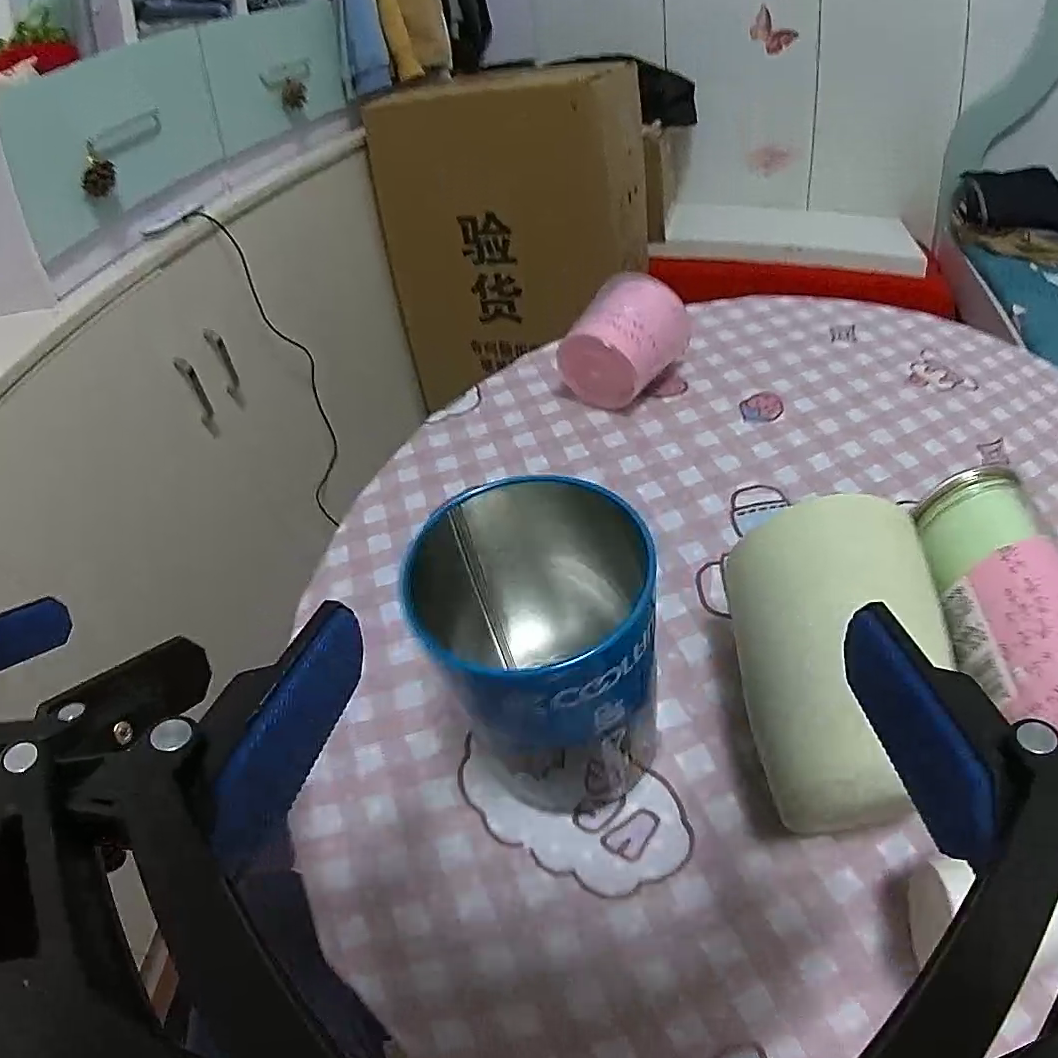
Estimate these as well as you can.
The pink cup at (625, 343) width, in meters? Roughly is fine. ~0.06 m.
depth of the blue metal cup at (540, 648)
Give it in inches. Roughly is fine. ~6 in.
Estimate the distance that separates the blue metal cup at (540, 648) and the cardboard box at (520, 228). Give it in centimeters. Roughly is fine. ~97 cm.
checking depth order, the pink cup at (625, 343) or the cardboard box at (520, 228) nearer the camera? The pink cup.
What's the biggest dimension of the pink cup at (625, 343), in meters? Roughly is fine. ~0.09 m.
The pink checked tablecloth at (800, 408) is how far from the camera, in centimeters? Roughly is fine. ~37 cm.
